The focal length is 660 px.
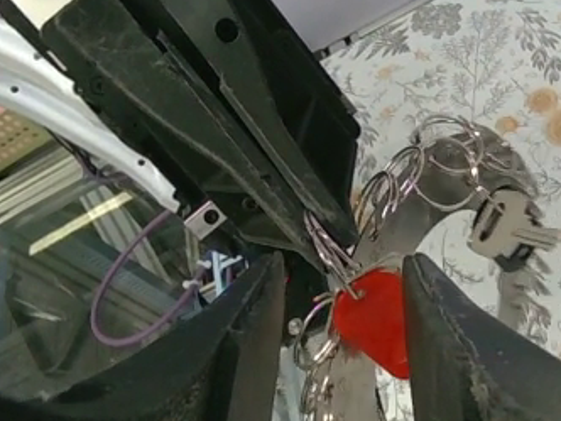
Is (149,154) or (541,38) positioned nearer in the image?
(149,154)

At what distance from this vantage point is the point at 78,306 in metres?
0.78

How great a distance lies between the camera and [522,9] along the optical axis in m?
0.65

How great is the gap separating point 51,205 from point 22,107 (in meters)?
0.43

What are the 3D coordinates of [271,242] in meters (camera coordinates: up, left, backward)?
(-0.011, 0.003, -0.231)

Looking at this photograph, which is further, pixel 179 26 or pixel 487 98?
pixel 487 98

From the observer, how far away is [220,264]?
696mm

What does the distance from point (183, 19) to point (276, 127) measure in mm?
50

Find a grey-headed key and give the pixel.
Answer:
(511, 227)

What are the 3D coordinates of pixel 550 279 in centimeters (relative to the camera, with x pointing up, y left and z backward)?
(-5.5, -21.2, -50.4)

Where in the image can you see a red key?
[374, 320]

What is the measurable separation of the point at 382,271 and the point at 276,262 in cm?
5.0

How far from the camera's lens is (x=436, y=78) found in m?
0.67

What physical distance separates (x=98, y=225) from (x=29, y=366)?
0.18 m

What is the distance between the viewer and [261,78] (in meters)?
0.20

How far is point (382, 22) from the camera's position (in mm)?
764

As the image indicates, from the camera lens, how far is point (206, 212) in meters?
0.26

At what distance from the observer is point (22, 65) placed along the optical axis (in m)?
0.42
